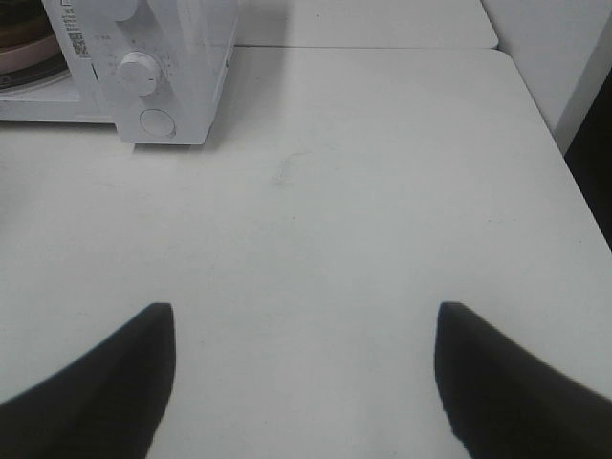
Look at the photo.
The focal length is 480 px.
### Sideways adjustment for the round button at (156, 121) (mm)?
Roughly 149 mm left for the round button at (156, 121).

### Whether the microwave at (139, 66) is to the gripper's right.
No

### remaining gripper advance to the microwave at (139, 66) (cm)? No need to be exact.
Something like 36 cm.

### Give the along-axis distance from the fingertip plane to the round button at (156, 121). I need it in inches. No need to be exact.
It's 16 in.

